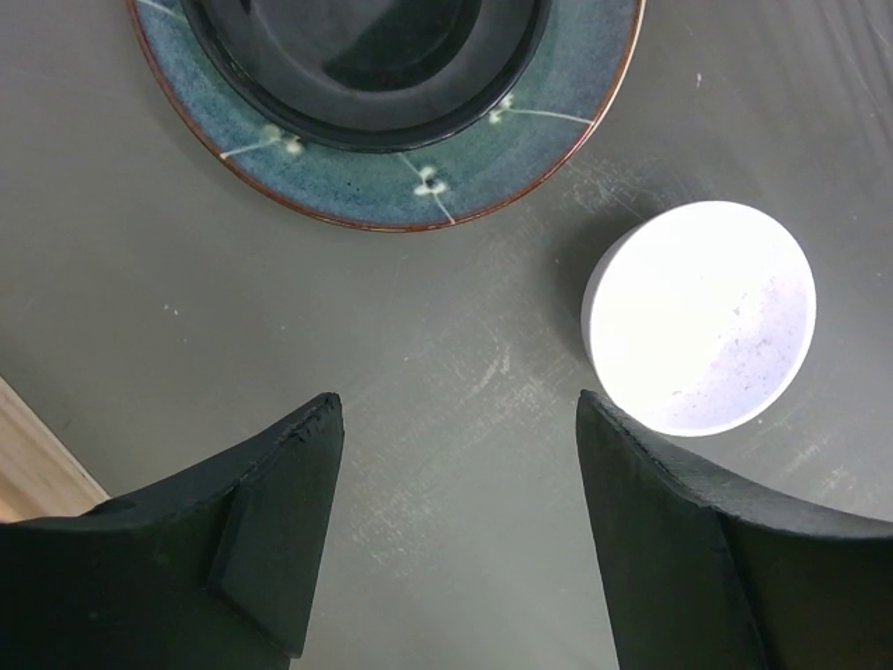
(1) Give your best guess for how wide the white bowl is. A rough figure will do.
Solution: Looks like 109 millimetres.
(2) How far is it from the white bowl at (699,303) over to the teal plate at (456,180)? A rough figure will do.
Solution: 151 millimetres or so.
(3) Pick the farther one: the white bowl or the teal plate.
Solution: The white bowl lies farther out.
